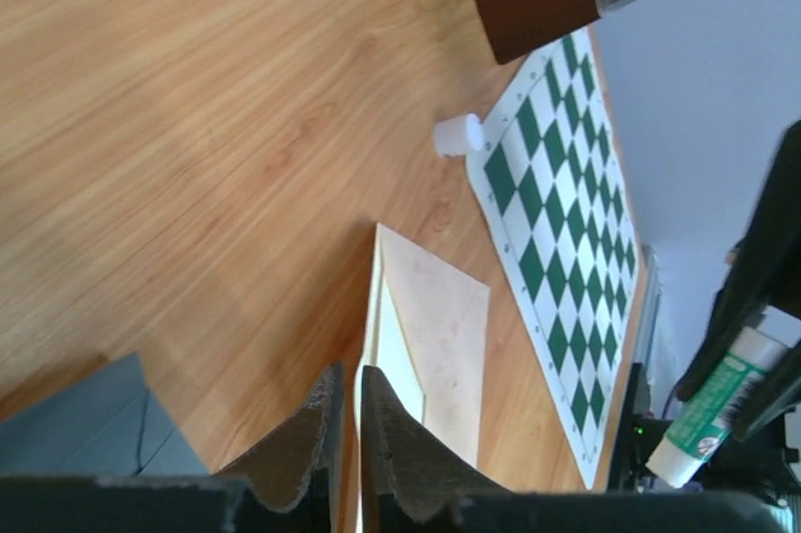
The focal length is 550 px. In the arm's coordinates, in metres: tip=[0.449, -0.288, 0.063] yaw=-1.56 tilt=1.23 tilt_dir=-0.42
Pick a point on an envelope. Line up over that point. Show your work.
Envelope: pixel (446, 331)
Spot straight below the gripper: (235, 376)
Gap right in the image ≈ 0.139 m
Gap up in the image ≈ 0.027 m
Image right, in the arm's axes = (cos(yaw), sin(yaw)) = (cos(-1.56), sin(-1.56)) = (0.011, -1.000)
Image up, in the arm's axes = (-sin(yaw), cos(yaw)) = (1.000, 0.011)
Move = gap right × image right + gap up × image up = 0.139 × (0.011, -1.000) + 0.027 × (1.000, 0.011) = (0.029, -0.139) m
Goal = tip + move = (0.449, -0.288) + (0.029, -0.139) = (0.478, -0.427) m
Distance to move = √(0.029² + (-0.139)²) = 0.142 m
Lined up already (within 0.02 m)? 0.142 ≥ 0.02, so no
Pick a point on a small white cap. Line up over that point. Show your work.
Small white cap: pixel (459, 134)
Spot straight below the gripper: (235, 376)
Gap right in the image ≈ 0.122 m
Gap up in the image ≈ 0.127 m
Image right, in the arm's axes = (cos(yaw), sin(yaw)) = (cos(-1.56), sin(-1.56)) = (0.011, -1.000)
Image up, in the arm's axes = (-sin(yaw), cos(yaw)) = (1.000, 0.011)
Move = gap right × image right + gap up × image up = 0.122 × (0.011, -1.000) + 0.127 × (1.000, 0.011) = (0.128, -0.121) m
Goal = tip + move = (0.449, -0.288) + (0.128, -0.121) = (0.577, -0.409) m
Distance to move = √(0.128² + (-0.121)²) = 0.176 m
Lined up already (within 0.02 m)? 0.176 ≥ 0.02, so no
